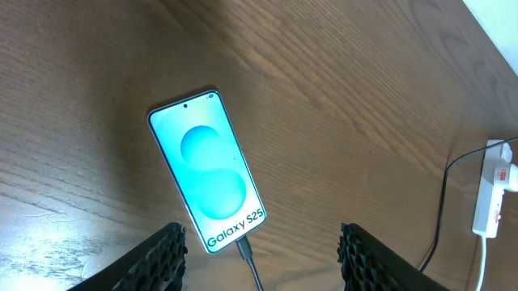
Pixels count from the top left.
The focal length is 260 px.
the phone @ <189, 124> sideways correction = 6 centimetres left
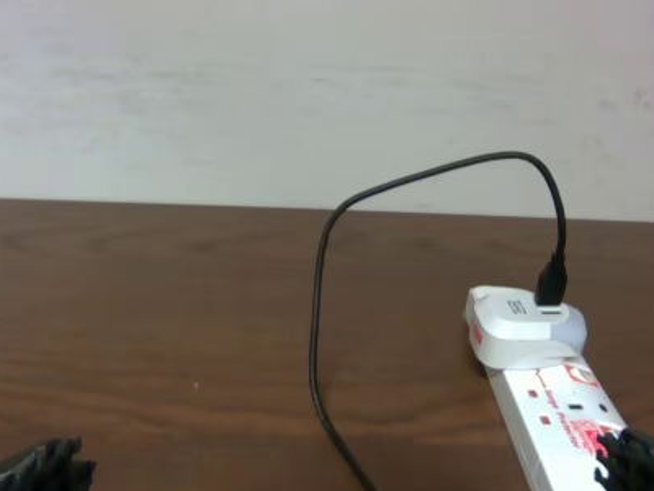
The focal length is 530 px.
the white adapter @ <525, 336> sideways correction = 12 centimetres right
